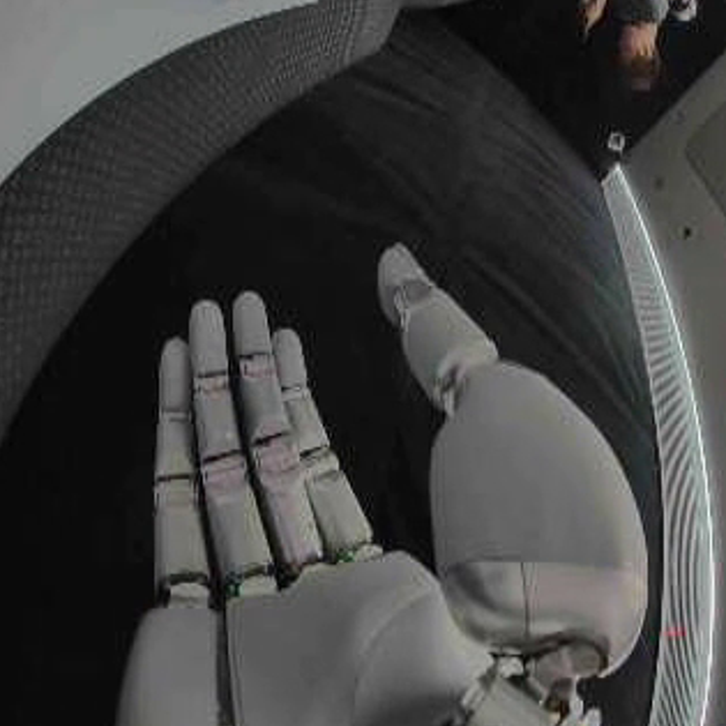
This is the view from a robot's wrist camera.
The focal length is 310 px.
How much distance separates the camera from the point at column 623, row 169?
roughly 1994 mm
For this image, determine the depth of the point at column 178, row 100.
roughly 185 mm
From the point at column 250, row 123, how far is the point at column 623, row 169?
roughly 3259 mm
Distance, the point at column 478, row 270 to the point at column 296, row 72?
roughly 711 mm
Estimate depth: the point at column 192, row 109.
roughly 205 mm
